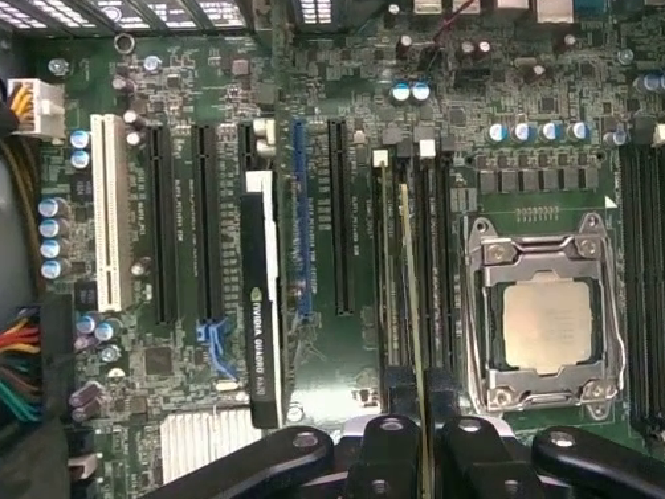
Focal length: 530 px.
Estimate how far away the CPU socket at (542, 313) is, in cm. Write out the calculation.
Real size ≈ 8.2 cm
Edges: (540, 236), (546, 405)
Size in the image = √((546 - 540)² + (405 - 236)²) = 169 px
Depth = focal length × real size / size in the image = 530 × 8.2 / 169 = 25.7 cm
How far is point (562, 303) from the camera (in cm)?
25.0
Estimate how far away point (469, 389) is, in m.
0.25
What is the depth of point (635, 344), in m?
0.26
